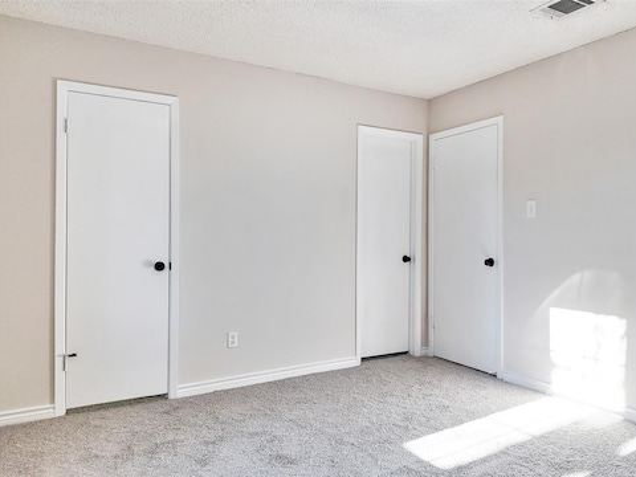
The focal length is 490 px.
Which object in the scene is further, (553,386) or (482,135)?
(482,135)

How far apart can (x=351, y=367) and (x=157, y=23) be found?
9.70 ft

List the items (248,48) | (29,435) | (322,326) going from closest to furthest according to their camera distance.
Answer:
(29,435) < (248,48) < (322,326)

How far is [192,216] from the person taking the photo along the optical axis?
3553 millimetres

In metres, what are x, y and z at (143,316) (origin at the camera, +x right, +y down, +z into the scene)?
(-1.17, 0.53, 3.42)

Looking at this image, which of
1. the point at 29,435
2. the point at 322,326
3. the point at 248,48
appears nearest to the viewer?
the point at 29,435

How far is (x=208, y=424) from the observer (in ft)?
9.79

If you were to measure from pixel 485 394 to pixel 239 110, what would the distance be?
9.10 ft

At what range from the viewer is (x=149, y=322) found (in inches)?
135

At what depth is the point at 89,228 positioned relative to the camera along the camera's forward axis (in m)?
3.27

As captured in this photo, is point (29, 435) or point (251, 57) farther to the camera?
point (251, 57)

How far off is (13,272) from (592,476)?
11.1 feet

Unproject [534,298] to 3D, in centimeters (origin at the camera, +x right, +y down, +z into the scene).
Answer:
(162, 45, 352)

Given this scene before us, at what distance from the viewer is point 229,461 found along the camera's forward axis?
249 centimetres

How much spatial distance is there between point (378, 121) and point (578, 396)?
274cm

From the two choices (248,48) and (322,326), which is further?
(322,326)

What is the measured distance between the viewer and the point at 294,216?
3958mm

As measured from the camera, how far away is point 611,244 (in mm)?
2999

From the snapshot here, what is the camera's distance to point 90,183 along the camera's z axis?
3269mm

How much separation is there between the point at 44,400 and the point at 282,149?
92.1 inches

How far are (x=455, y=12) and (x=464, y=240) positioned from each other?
6.50 feet

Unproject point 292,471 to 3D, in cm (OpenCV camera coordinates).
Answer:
(-12, 112, 237)

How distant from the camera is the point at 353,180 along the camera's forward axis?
4.23m
